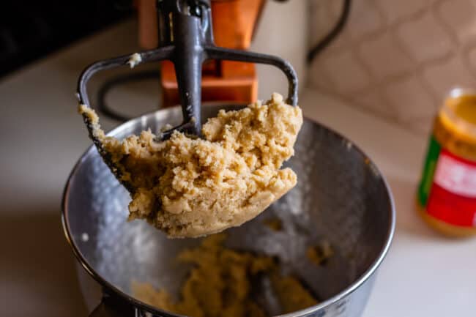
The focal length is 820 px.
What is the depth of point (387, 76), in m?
0.652
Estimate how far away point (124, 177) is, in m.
0.442
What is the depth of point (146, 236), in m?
0.578
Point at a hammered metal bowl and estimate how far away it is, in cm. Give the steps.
Position in the image: (305, 219)
Opposite edges: (65, 231), (393, 219)
Size in pixels = √((393 − 65)² + (231 − 219)²) = 328 px
Physical size ≈ 22.0 cm
Depth = focal length × physical size / size in pixels = 820 × 22.0 / 328 = 55.0 cm
